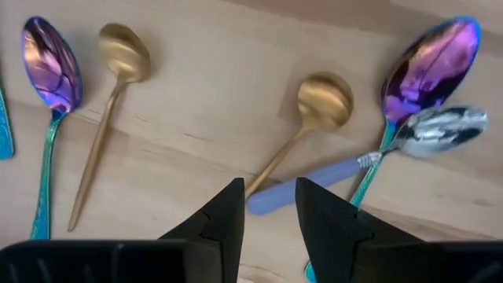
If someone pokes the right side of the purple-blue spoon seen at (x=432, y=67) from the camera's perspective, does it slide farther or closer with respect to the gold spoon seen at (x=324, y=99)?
closer
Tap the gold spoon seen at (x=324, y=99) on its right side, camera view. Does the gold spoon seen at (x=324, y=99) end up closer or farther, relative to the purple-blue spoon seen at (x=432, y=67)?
farther
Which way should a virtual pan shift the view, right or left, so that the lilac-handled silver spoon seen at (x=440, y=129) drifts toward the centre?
right
